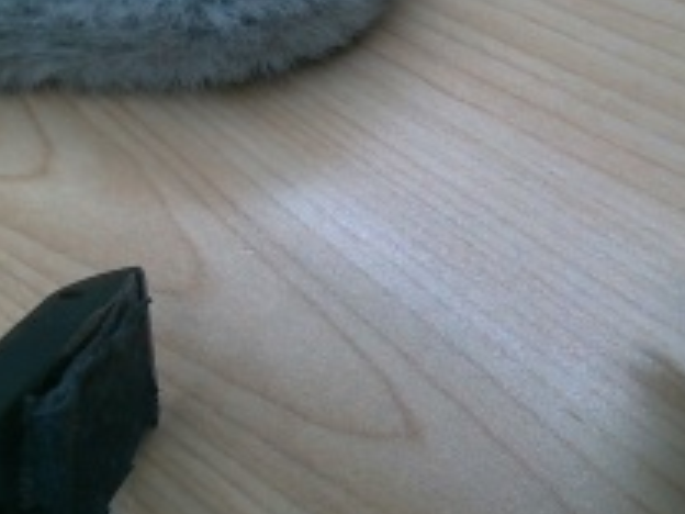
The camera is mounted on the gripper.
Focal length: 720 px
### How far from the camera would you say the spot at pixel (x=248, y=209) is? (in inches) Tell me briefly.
Looks like 4.7 inches.

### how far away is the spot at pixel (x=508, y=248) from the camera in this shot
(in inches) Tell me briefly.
4.5 inches or so.

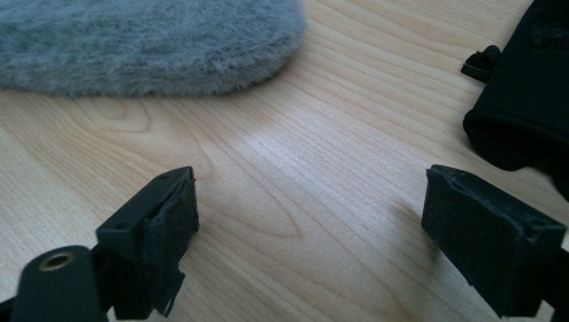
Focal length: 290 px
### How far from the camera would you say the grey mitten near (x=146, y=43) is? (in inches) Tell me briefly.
Looks like 4.5 inches.

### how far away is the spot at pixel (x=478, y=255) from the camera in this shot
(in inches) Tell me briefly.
2.6 inches or so.

